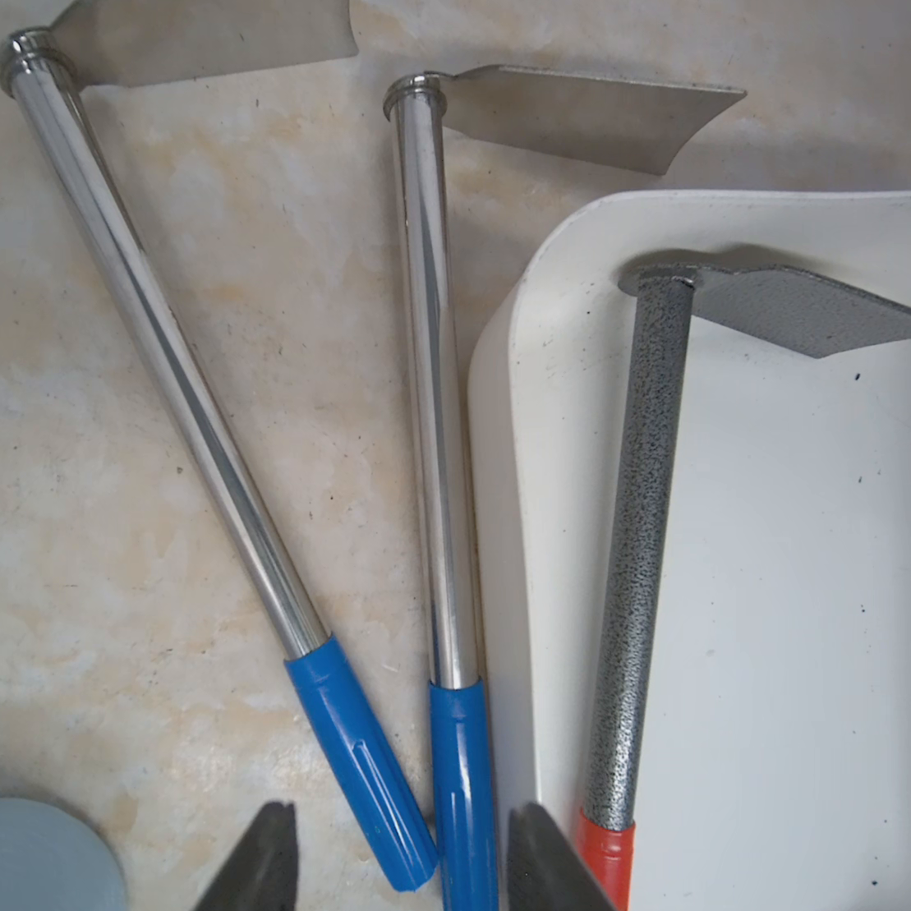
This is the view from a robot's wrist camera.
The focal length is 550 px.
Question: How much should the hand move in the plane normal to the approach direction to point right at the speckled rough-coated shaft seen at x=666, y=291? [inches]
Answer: 4.5 inches right and 2.2 inches up should do it.

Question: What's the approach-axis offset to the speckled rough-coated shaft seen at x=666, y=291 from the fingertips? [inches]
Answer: About 6.6 inches.

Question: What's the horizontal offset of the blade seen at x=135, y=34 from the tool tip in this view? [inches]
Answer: Looks like 3.6 inches left.

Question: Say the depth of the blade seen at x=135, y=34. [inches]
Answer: Its depth is about 8.1 inches.

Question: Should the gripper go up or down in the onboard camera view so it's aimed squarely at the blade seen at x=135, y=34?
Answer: Up, in the image.

